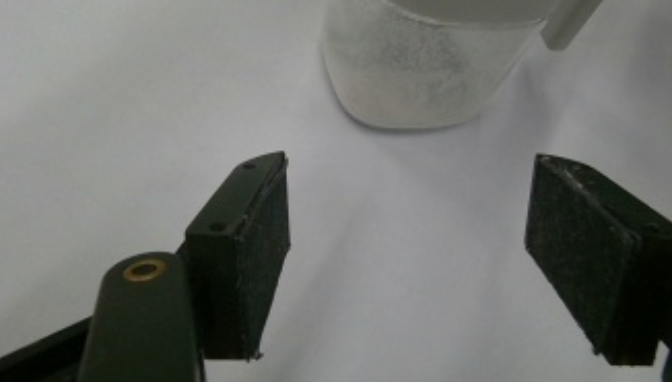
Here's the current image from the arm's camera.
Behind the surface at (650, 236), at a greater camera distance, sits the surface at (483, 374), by 9 centimetres.
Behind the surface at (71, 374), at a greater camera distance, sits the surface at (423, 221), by 12 centimetres.
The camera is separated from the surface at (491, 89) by 19 centimetres.
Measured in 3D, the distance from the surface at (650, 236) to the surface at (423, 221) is 11 centimetres.
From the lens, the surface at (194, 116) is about 19 centimetres away.
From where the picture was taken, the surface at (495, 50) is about 17 centimetres away.
